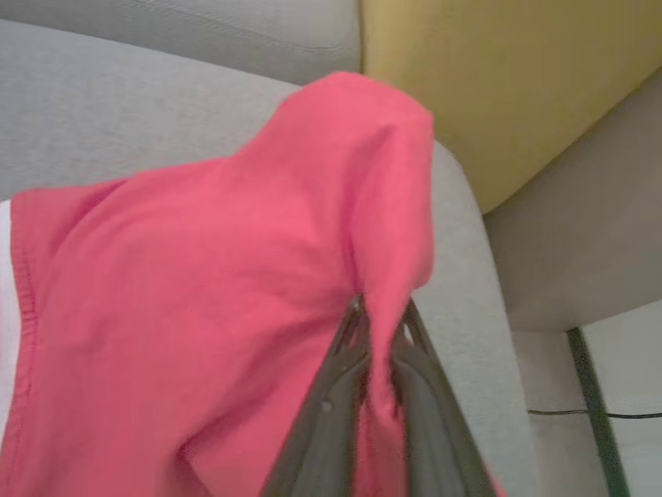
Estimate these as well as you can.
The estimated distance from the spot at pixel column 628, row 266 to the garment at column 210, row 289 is 54.9 cm.
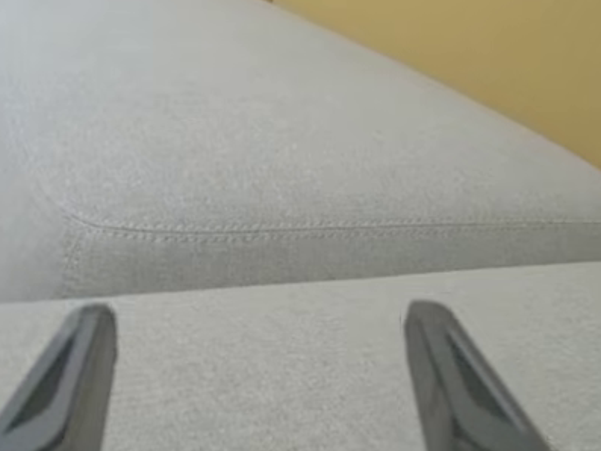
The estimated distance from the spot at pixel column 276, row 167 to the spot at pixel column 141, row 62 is 24.7 cm.
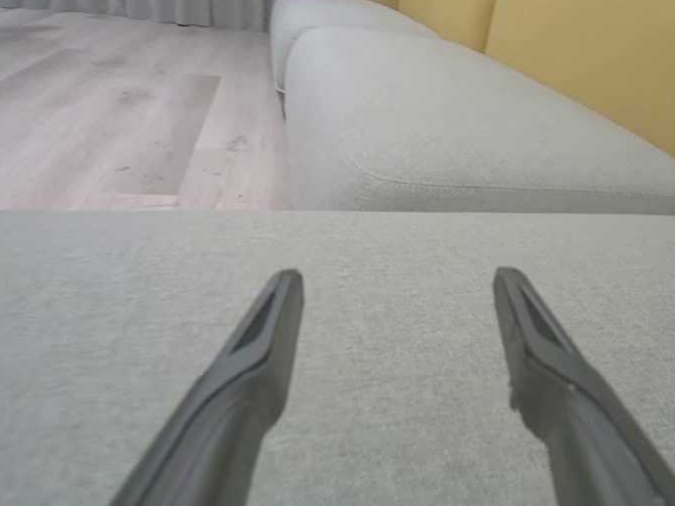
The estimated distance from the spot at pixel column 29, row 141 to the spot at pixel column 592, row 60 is 143.1 cm.
